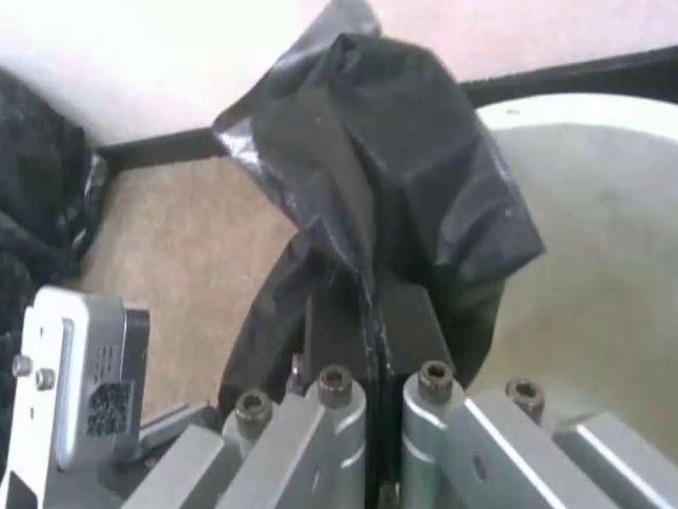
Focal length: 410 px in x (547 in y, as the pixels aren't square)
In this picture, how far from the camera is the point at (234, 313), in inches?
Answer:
23.7 inches
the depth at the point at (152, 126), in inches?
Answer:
27.6 inches
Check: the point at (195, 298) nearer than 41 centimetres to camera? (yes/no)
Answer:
no
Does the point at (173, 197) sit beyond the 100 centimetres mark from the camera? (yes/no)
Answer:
no
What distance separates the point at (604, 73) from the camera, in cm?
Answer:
42.9 centimetres
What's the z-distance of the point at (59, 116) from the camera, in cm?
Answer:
69.3 centimetres
